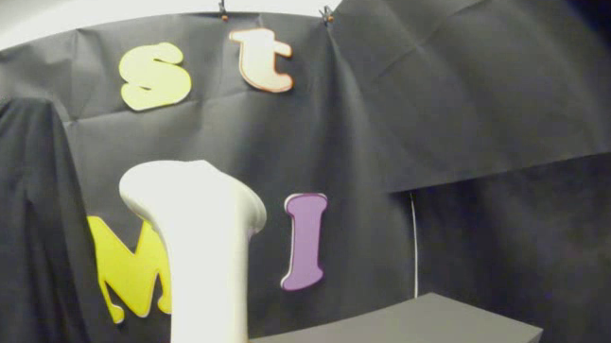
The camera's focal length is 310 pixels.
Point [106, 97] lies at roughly 65.2 centimetres from the camera.
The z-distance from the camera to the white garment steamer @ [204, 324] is 9.9 centimetres.
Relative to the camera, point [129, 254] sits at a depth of 57.3 centimetres.
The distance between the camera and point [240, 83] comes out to 79.8 centimetres.
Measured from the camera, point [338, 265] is 80.1 centimetres away.
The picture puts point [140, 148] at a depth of 65.1 centimetres.
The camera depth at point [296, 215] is 77.5 centimetres.
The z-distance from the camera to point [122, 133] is 63.8 centimetres.
